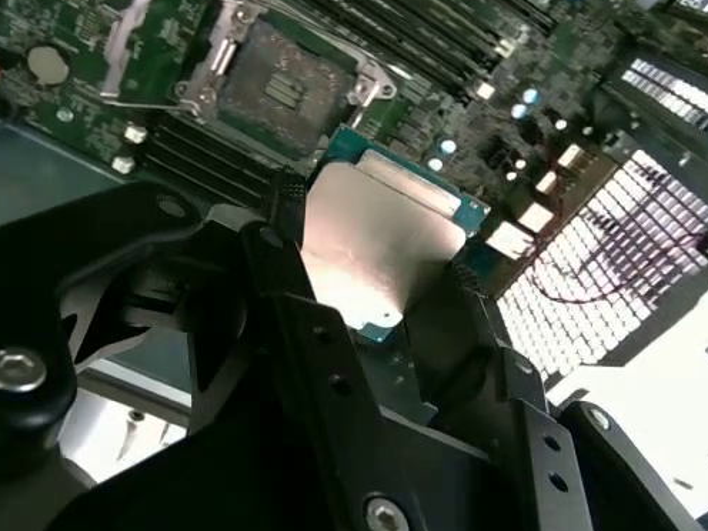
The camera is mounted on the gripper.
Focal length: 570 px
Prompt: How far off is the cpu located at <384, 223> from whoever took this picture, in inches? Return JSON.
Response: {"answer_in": 5.7}

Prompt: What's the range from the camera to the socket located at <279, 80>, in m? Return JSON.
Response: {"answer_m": 0.302}

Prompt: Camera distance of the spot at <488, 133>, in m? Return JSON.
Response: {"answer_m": 0.322}

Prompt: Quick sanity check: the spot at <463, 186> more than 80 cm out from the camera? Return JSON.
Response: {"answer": false}

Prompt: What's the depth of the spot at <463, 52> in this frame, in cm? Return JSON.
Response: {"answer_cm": 29.6}

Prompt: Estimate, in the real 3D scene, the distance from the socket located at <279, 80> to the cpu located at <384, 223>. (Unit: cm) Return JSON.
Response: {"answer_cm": 18.7}

